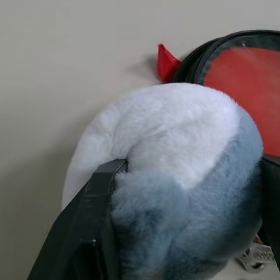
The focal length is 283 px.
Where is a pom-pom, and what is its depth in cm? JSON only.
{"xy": [176, 175], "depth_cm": 7.7}
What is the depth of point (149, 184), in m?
0.073
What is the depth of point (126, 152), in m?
0.091
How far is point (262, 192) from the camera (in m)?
0.087
